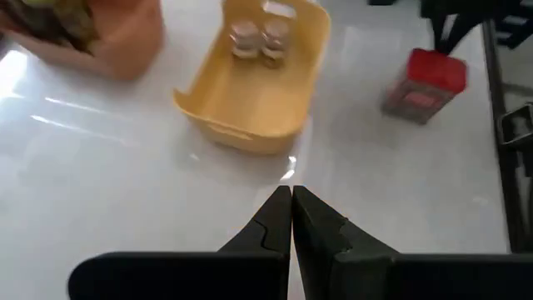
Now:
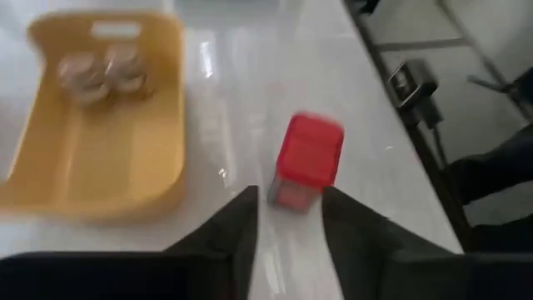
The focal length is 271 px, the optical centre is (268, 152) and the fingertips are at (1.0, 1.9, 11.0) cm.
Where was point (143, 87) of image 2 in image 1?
[283, 59]
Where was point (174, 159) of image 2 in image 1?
[287, 119]
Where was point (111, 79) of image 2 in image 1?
[259, 46]
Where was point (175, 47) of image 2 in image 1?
[318, 35]
